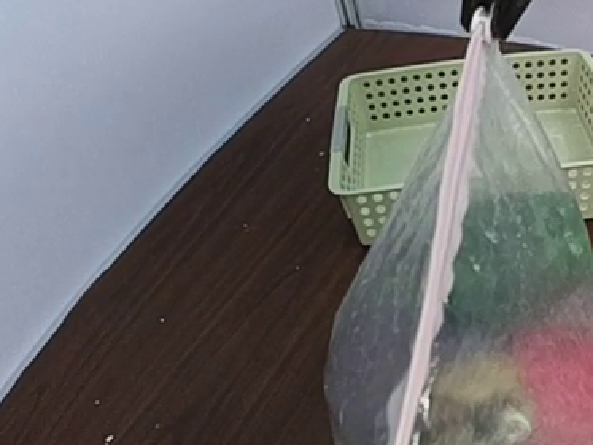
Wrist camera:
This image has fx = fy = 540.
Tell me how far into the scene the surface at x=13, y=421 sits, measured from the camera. The camera is 513 mm from the surface at x=13, y=421.
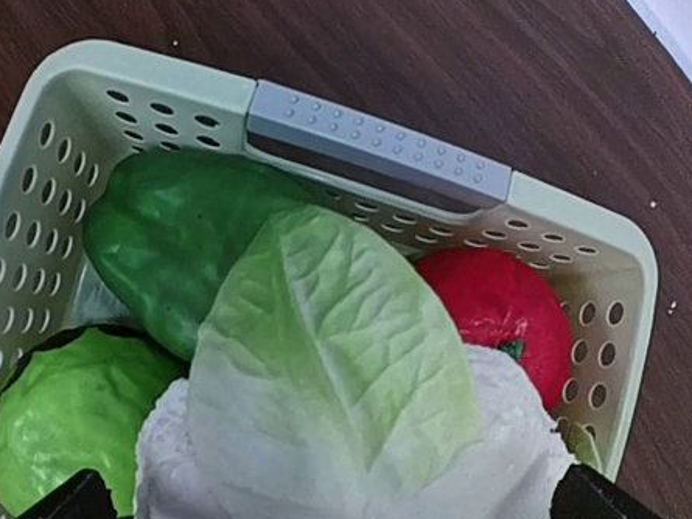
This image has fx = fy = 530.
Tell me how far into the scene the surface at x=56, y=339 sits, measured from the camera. The camera is 143 mm from the surface at x=56, y=339.
